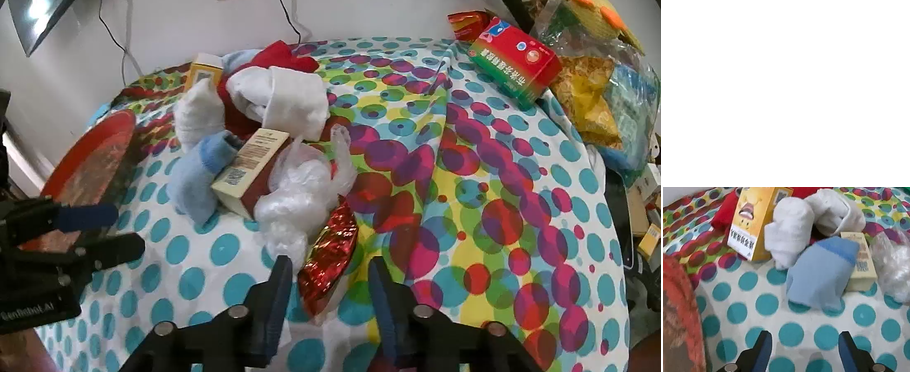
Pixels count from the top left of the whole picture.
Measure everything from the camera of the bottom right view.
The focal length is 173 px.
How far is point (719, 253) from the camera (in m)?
0.21
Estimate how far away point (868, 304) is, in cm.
17.6
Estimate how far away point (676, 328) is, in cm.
16.1
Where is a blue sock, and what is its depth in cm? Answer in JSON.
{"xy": [821, 269], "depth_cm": 15.0}
